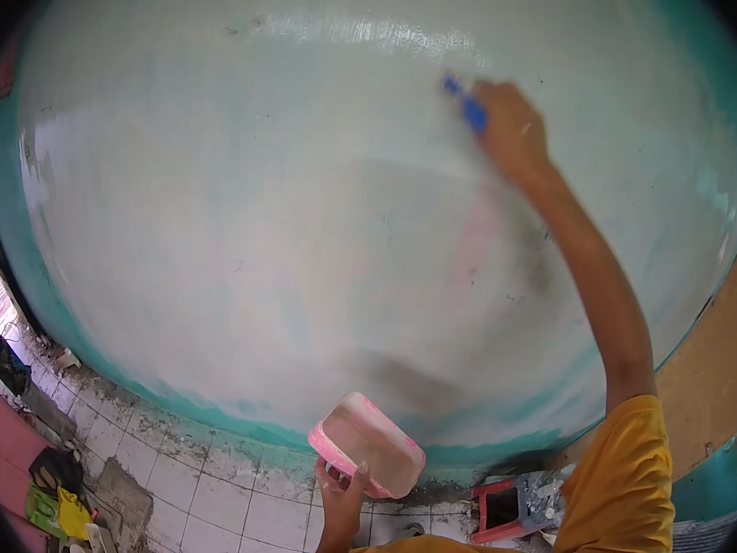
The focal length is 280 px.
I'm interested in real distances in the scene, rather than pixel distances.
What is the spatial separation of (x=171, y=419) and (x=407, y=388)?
1428 mm

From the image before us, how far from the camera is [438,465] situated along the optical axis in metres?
1.24

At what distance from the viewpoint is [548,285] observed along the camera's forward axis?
499 millimetres

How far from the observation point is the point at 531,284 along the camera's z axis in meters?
0.51

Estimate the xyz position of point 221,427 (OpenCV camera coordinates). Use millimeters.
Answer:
(-779, 787, 1198)

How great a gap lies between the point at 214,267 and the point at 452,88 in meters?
0.55

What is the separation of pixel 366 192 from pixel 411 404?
26.81 inches

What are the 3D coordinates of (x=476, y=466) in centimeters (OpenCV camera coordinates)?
(60.6, 105.9, 124.3)

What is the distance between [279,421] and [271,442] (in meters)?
0.37

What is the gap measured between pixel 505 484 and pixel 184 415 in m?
1.71

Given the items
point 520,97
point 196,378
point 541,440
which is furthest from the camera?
point 541,440

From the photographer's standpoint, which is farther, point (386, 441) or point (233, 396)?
point (233, 396)

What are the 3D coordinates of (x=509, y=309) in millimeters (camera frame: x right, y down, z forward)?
(300, 68, 550)

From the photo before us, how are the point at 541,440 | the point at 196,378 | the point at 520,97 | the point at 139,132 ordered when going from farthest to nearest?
the point at 541,440 → the point at 196,378 → the point at 139,132 → the point at 520,97

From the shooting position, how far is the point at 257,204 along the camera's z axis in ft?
1.52

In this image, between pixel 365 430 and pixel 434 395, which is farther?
pixel 434 395

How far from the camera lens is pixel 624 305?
212mm

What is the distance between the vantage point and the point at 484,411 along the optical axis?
82.2 cm

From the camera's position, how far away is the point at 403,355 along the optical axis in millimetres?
674

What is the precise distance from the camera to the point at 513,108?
229 millimetres

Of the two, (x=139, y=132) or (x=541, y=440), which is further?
(x=541, y=440)

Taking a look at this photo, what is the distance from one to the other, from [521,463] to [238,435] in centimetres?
158.3

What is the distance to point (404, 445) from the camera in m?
0.42
